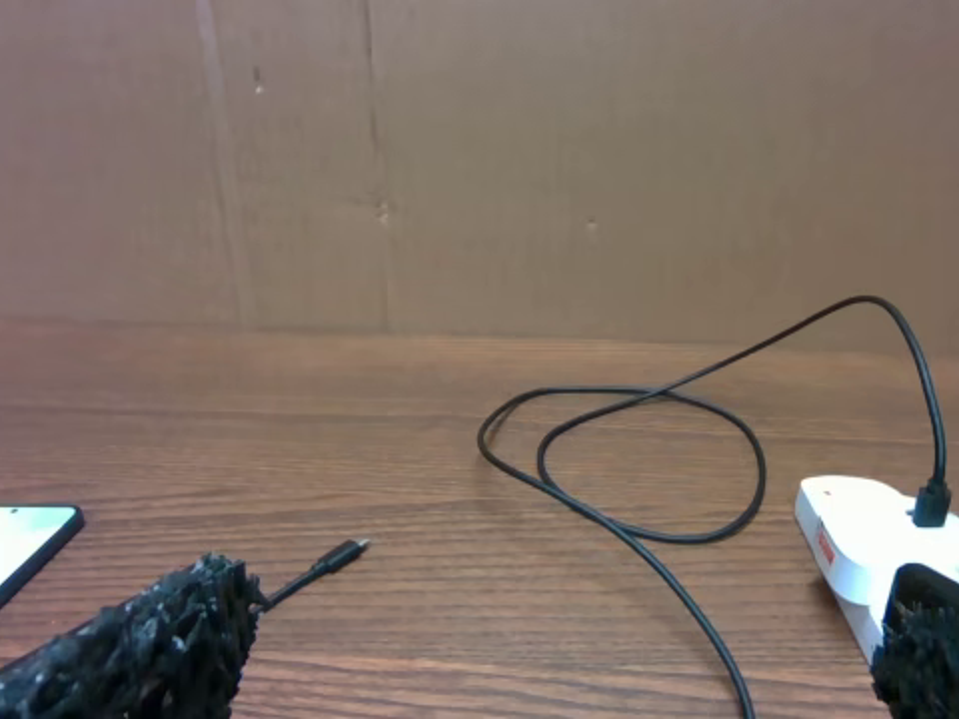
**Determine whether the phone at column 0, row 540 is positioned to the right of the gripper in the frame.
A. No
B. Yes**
A

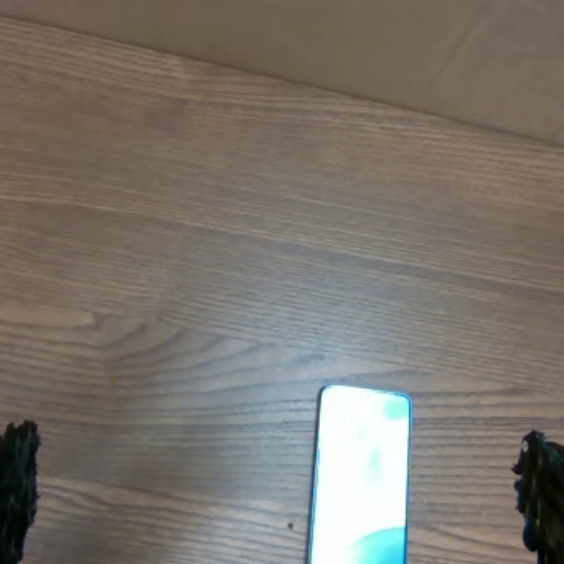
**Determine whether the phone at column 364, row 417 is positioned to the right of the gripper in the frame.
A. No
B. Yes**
B

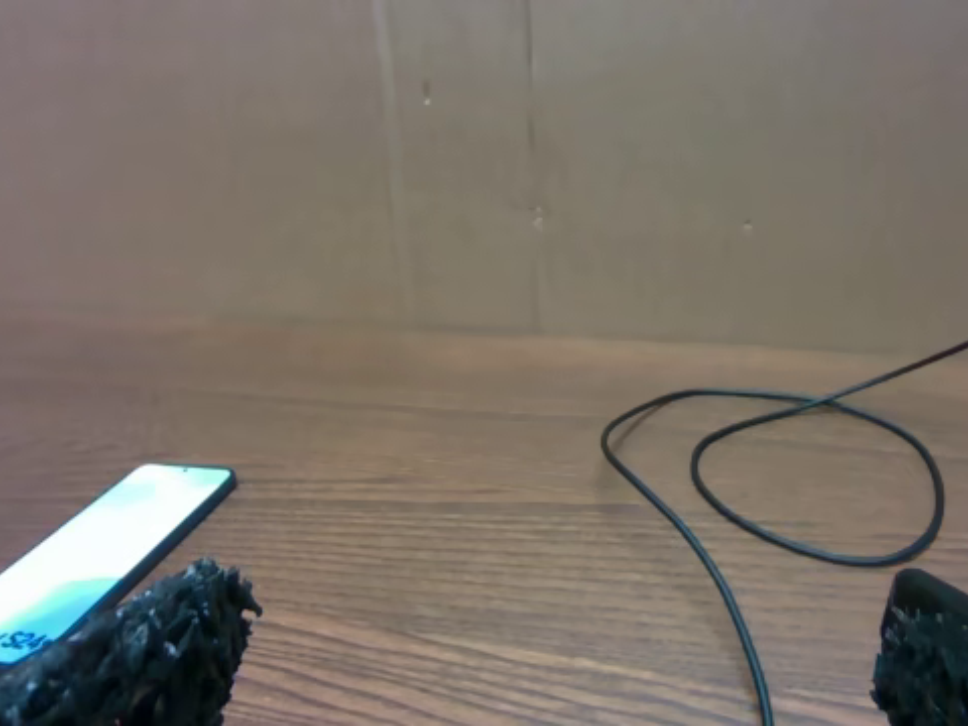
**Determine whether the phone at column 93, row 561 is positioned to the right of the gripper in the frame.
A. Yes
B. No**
B

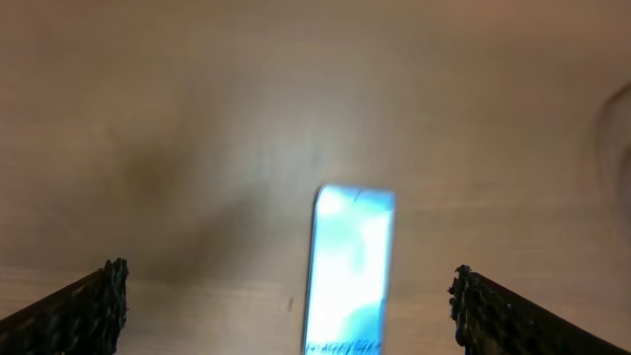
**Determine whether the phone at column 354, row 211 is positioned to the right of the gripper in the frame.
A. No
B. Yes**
B

